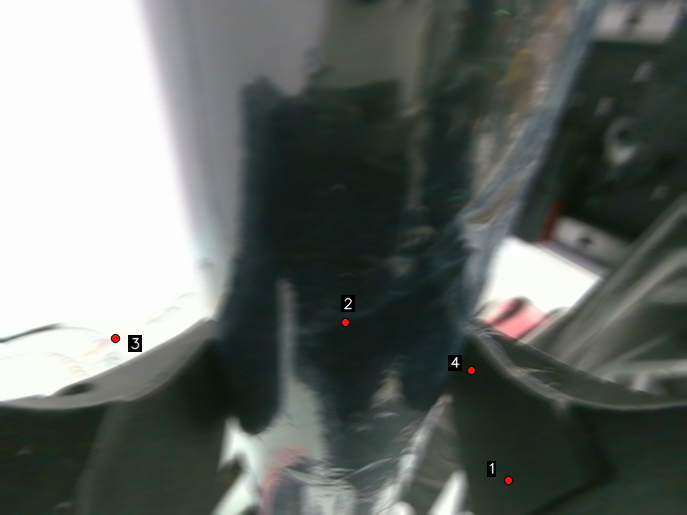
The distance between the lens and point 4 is 0.117 metres.
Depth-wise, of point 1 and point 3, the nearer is point 1.
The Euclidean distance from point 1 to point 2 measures 0.053 metres.
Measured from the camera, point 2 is 0.079 metres away.
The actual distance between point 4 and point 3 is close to 0.607 metres.
